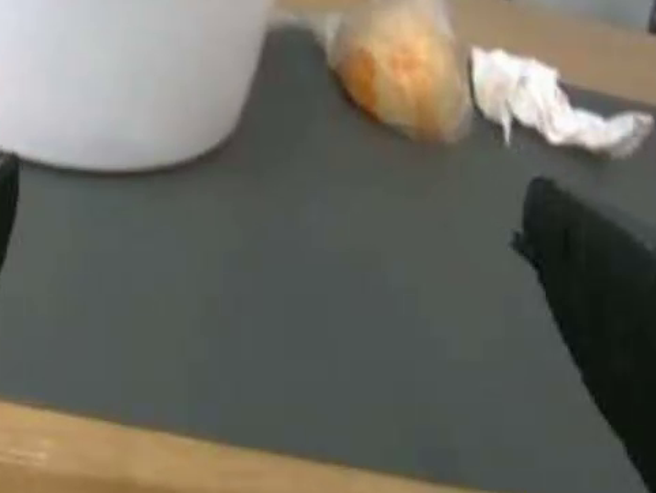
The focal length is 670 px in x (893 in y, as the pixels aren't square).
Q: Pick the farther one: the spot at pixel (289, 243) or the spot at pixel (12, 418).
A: The spot at pixel (289, 243).
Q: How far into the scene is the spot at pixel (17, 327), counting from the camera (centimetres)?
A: 20.9 cm.
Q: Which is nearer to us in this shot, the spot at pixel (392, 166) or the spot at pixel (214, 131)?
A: The spot at pixel (214, 131).
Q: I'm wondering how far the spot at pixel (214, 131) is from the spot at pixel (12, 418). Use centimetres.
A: 16.5 cm.
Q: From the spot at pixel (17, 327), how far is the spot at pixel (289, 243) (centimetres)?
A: 12.5 cm.
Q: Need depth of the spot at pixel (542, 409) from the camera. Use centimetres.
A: 26.7 cm.
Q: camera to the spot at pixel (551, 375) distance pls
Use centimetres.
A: 28.6 cm.
